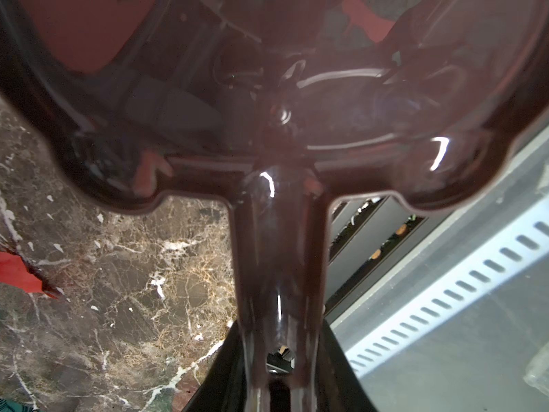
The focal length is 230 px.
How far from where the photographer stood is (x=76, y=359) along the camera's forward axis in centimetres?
28.2

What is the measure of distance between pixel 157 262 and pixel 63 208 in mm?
71

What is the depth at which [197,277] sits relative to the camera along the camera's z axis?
189 mm

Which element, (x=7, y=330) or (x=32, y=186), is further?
(x=7, y=330)

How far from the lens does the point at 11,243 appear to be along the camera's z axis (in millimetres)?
190

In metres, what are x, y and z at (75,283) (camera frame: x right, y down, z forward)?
(-0.174, 0.063, 0.209)

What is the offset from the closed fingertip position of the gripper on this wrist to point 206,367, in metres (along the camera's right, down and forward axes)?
(-0.077, 0.119, 0.168)

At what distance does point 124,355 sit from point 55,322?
75 mm

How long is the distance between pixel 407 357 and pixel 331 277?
0.118 m

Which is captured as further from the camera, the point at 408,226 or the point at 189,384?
the point at 189,384

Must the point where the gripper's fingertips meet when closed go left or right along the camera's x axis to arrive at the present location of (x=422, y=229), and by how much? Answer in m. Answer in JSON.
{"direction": "right", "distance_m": 0.092}

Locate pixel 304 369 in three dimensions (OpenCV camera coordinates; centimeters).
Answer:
(0.9, 4.4, 6.7)

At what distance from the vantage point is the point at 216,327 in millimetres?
222

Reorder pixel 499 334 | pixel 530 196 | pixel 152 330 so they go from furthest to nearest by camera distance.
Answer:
1. pixel 152 330
2. pixel 499 334
3. pixel 530 196

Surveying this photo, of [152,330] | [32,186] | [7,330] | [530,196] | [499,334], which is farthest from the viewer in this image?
[7,330]

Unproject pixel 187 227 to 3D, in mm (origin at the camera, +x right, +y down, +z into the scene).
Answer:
(-60, 14, 164)

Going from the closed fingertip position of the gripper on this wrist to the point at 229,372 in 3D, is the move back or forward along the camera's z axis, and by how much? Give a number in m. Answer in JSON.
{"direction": "back", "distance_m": 0.034}

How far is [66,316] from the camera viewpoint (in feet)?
0.777

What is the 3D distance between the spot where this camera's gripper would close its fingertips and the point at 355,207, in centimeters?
8.3

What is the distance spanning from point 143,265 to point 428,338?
0.243 metres

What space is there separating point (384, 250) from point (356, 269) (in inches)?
0.96

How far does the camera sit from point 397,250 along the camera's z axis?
0.155 meters

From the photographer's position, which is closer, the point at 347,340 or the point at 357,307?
the point at 357,307

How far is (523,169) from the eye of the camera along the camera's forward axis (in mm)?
117

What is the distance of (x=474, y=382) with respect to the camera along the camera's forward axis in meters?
0.221

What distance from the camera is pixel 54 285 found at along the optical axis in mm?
213

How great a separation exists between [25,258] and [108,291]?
0.068 meters
